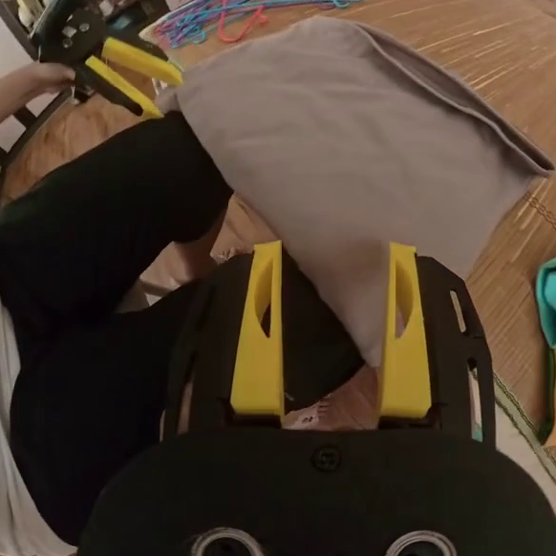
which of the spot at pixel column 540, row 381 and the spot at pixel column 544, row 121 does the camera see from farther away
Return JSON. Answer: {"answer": "spot at pixel column 544, row 121"}
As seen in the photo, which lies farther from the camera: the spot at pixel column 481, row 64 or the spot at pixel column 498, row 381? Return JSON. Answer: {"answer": "spot at pixel column 481, row 64"}
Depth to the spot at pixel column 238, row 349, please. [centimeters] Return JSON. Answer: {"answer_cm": 7.8}
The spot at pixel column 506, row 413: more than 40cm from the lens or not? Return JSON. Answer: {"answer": false}
